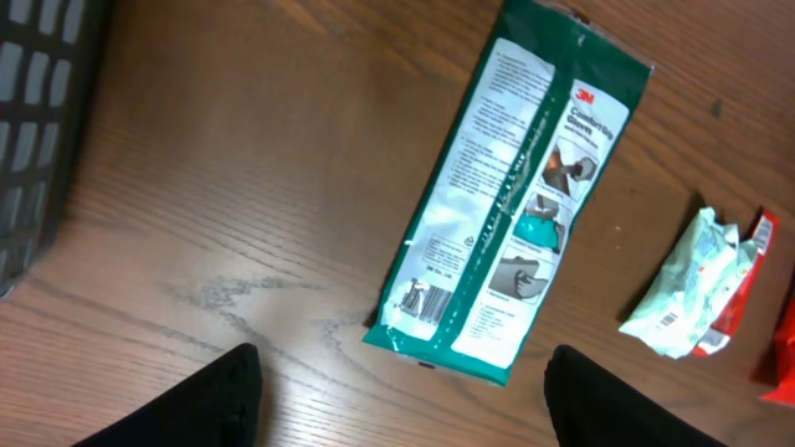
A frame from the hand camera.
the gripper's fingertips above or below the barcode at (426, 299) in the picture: below
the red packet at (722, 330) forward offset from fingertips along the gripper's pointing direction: 224 mm
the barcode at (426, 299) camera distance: 326 mm
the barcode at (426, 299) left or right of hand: right
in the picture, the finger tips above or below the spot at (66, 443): above
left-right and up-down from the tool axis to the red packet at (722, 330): right 304 mm; down 185 mm
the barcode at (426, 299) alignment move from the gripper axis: right 21 mm; down 126 mm
